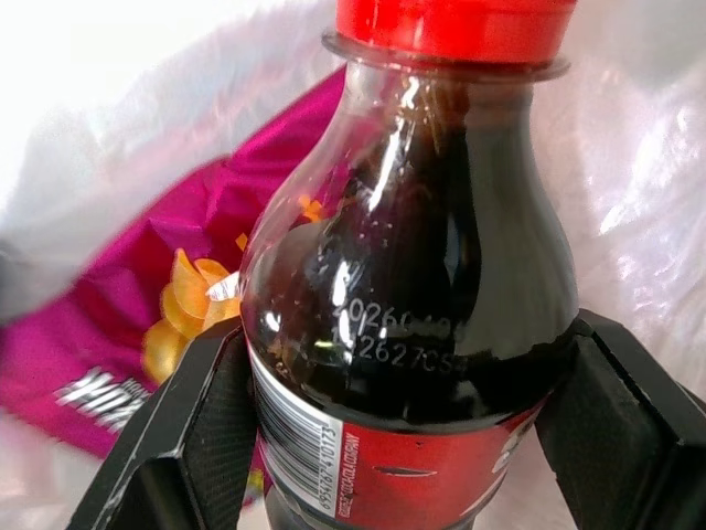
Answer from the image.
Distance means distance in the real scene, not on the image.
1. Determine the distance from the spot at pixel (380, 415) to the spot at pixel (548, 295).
approx 3.2 centimetres
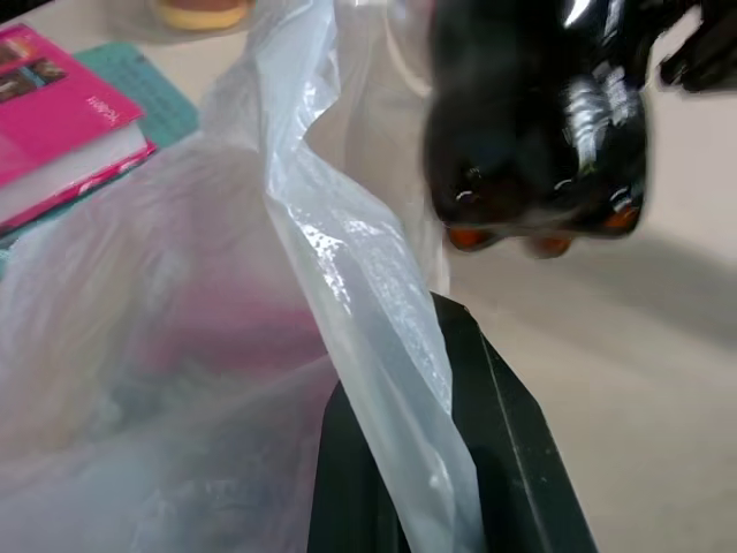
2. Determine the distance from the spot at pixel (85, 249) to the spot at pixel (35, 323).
approx 3.7 centimetres
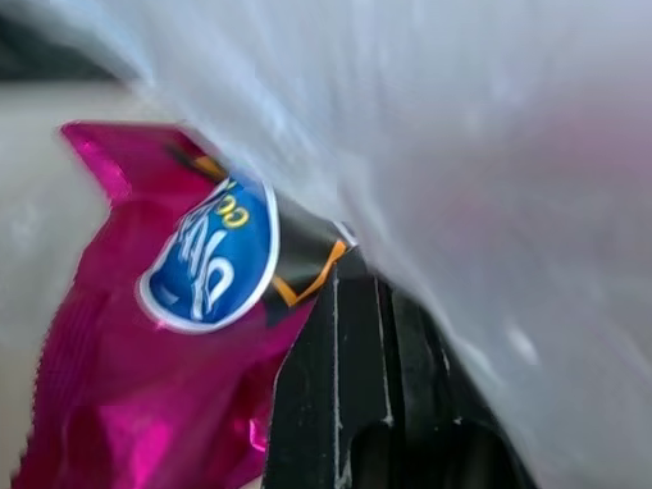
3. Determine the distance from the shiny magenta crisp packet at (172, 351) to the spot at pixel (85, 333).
approx 1.6 centimetres
